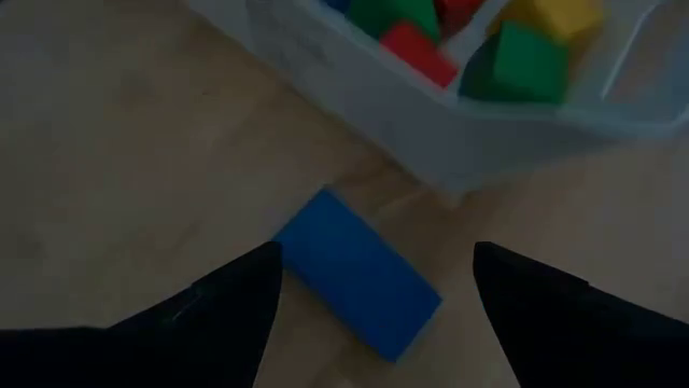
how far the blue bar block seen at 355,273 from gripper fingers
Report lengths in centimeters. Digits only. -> 2.3
